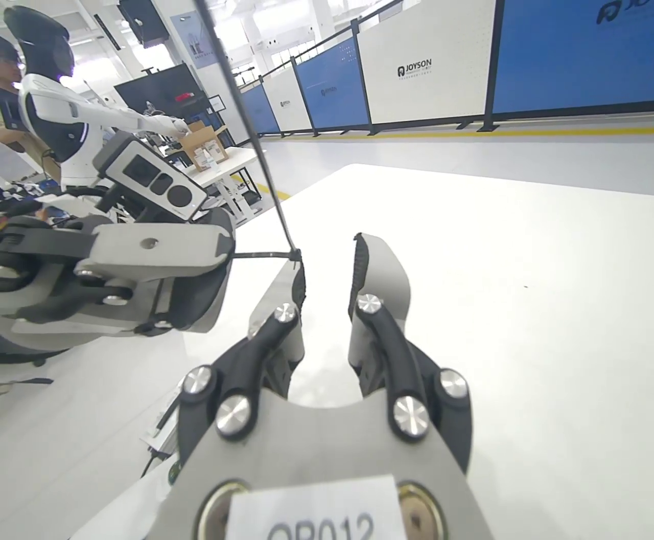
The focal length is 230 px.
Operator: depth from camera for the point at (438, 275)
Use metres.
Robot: 0.304 m
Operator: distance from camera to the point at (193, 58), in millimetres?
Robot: 3460 mm
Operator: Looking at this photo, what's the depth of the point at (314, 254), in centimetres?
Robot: 41.4 cm
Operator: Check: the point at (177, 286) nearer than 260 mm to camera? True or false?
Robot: true
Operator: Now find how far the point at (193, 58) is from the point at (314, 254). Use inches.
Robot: 189.1 in
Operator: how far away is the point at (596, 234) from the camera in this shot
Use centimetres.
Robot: 27.6 cm
